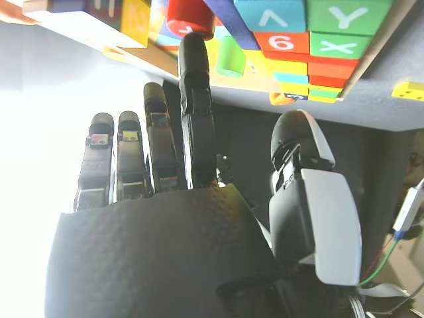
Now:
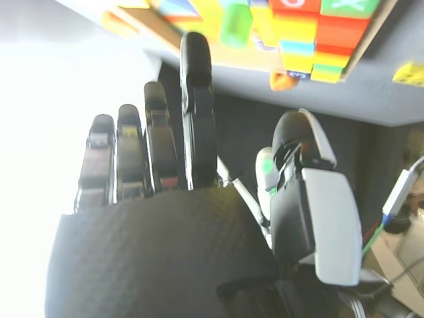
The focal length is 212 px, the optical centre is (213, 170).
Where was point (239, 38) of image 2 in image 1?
[235, 71]
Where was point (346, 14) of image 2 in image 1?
[335, 56]
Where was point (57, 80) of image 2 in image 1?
[63, 108]
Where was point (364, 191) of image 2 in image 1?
[372, 196]
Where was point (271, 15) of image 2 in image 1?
[263, 55]
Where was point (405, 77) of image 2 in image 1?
[404, 93]
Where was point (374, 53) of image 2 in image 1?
[371, 75]
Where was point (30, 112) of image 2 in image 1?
[38, 140]
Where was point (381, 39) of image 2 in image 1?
[375, 62]
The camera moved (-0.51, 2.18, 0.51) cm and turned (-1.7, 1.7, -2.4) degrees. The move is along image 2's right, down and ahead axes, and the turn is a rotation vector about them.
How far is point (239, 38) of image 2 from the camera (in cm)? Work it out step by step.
In image 1: (235, 71)
Lens distortion: small
With the camera's turn undone = (235, 71) rotated by (1.7, -1.7, 2.4) degrees = (233, 64)
Parallax in y = 64 - 38 = 26 px
Pixels from centre = 64 - 170 = -106 px
Depth = (focal length * move down - pixels from centre * move ahead) / parallax = (212 * 2.18 - (-106) * 0.51) / 26 = (462.16 - (-54.06)) / 26 = 516.22 / 26 = 19.9 cm
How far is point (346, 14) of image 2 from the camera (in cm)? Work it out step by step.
In image 1: (335, 56)
Lens distortion: too large to triangulate
Depth ≈ 11.3 cm
